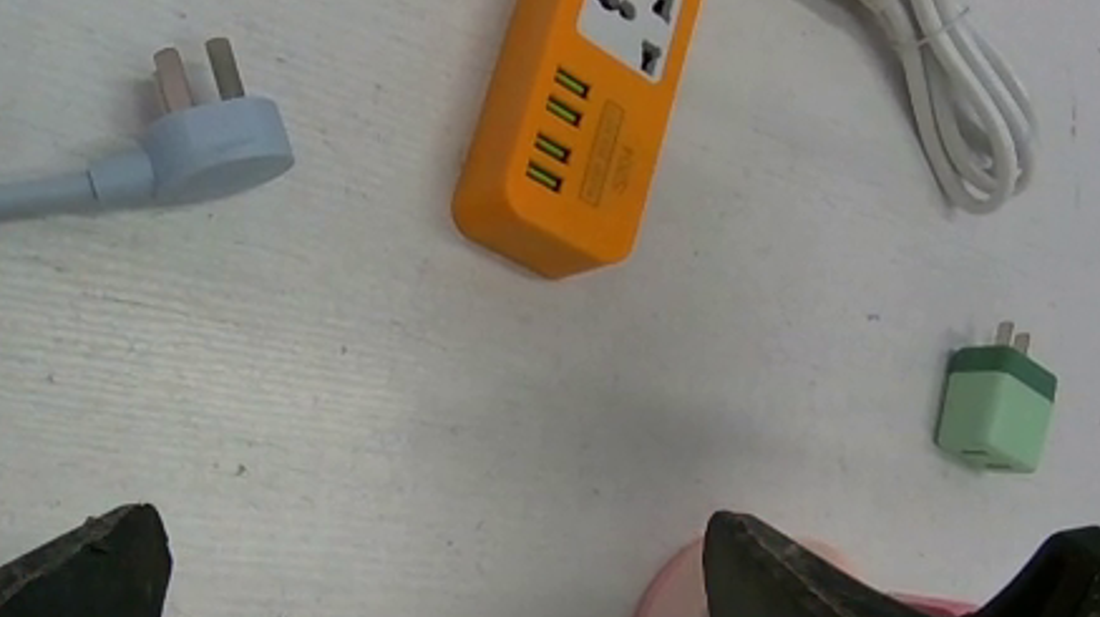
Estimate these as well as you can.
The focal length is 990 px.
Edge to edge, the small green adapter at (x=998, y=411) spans five centimetres.
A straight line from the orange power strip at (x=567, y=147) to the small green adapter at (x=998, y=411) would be twenty-three centimetres long.
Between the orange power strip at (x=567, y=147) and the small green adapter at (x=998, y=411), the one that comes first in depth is the orange power strip.
